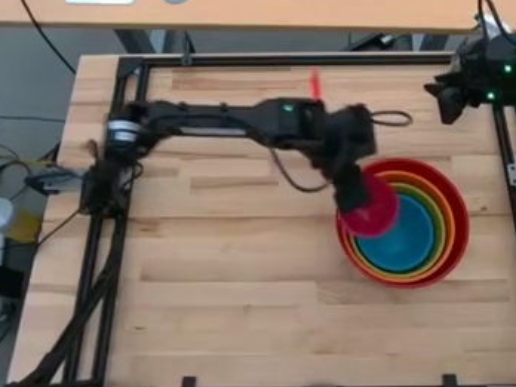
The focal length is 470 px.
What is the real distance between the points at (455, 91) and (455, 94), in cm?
0.6
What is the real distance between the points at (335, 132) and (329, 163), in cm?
8.6
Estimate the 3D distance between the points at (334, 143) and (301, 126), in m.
0.061
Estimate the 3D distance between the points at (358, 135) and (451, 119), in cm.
16.5
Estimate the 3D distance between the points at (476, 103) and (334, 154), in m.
0.257
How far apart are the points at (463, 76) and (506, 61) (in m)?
0.173
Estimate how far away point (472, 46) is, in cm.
75.5
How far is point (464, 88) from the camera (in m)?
0.801
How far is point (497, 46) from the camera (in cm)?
70.0
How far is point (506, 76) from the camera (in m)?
0.705
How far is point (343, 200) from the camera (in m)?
0.787
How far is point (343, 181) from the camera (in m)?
0.814
